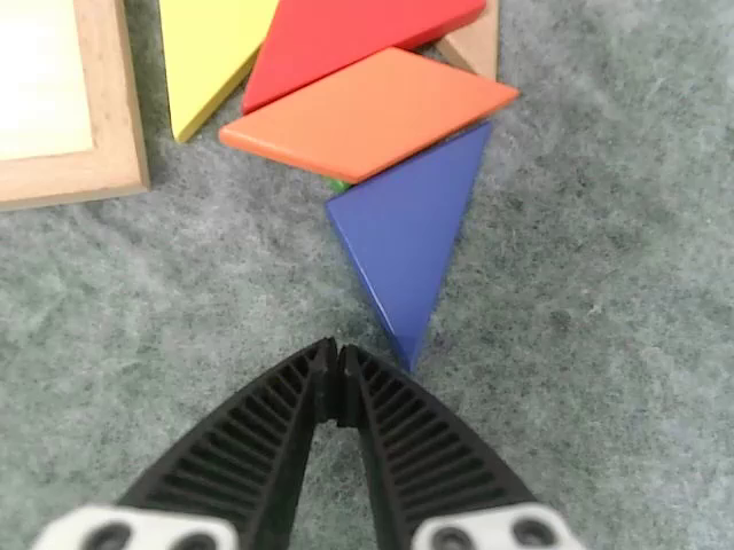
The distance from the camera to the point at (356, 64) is 12.6 centimetres.
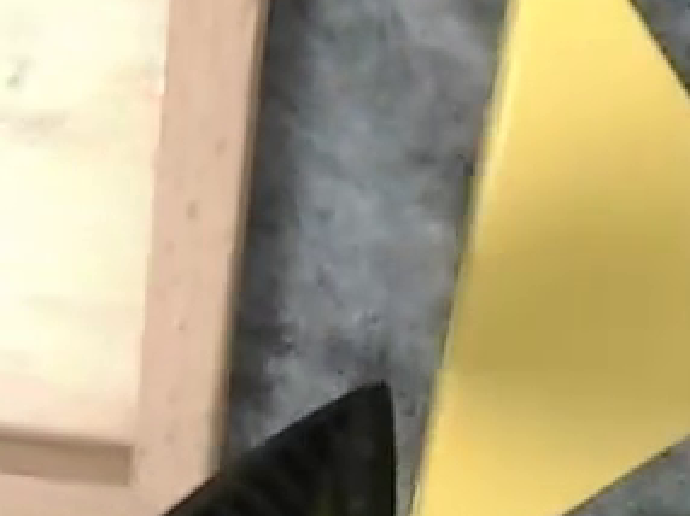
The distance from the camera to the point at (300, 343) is 14.8 centimetres.
